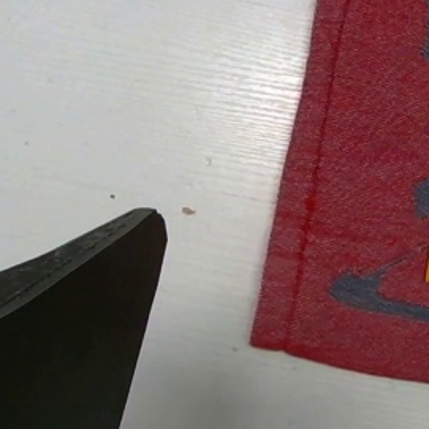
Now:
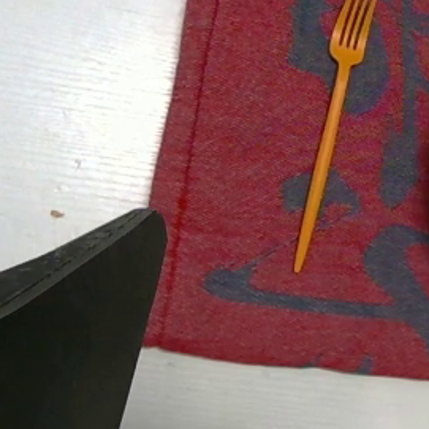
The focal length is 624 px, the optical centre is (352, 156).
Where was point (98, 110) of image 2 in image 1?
[229, 106]
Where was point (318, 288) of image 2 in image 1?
out of view
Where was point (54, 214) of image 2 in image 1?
[186, 211]
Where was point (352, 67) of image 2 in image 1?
out of view
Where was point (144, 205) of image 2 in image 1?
[273, 204]
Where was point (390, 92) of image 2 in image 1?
out of view
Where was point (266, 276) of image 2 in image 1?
[396, 284]
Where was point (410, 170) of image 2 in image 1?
out of view
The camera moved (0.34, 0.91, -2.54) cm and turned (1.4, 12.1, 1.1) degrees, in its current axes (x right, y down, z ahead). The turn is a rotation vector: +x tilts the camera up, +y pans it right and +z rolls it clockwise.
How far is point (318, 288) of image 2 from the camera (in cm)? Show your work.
Same point in image 1: out of view, so can't triangulate
Depth ≈ 37.0 cm
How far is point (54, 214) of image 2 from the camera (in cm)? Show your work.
Same point in image 1: (186, 211)
Lens distortion: small
Without the rotation = (186, 211) rotated by (-1.4, -12.1, -1.1) degrees = (35, 237)
Shift in y = 237 − 214 = 23 px
Pixels from centre = 237 − 156 = 81 px
Depth = (focal length × move down − pixels from centre × move ahead) / shift = (624 × 0.91 − 81 × (-2.54)) / 23 = (567.84 − (-205.74)) / 23 = 773.58 / 23 = 33.6 cm
